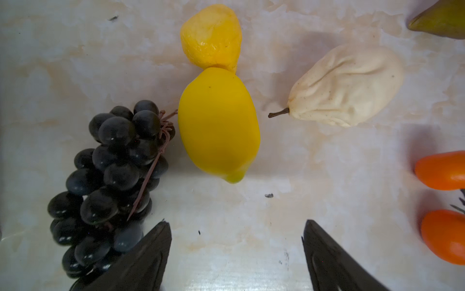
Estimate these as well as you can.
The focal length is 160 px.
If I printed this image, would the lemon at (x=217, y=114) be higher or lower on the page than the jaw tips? higher
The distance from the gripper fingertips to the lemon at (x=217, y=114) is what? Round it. 3 inches
